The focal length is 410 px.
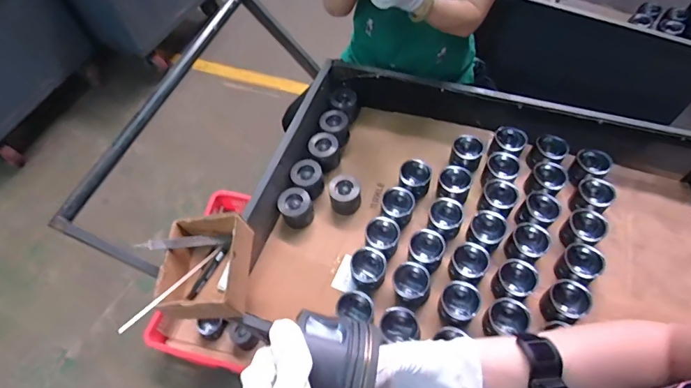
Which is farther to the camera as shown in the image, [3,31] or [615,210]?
[3,31]

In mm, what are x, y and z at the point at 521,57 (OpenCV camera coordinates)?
(586, -455, 1358)

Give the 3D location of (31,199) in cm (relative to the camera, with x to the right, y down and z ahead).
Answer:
(-134.4, 2.5, 174.4)

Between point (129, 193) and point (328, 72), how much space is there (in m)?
1.06

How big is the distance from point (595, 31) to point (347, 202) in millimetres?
888

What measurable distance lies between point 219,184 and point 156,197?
0.27 meters

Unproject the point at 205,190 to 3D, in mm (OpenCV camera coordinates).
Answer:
(-611, -17, 1776)

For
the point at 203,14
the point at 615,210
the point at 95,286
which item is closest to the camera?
the point at 615,210

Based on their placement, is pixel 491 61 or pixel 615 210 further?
pixel 491 61

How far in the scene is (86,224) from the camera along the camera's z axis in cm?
164.5

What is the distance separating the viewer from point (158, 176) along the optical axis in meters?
1.74

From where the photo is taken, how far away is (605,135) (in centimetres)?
103.0

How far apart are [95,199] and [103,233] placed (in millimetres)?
140

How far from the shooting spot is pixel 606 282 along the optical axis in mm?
976

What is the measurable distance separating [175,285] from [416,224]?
60.0cm

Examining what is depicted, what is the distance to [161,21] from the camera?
190.9 cm

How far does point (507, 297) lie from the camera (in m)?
0.87

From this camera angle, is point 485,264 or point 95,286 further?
point 95,286

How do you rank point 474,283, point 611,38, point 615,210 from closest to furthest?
point 474,283 → point 615,210 → point 611,38

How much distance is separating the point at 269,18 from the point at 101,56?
54.70 inches

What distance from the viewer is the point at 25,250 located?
1.67 metres

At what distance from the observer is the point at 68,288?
1.59 m

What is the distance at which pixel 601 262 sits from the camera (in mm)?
906
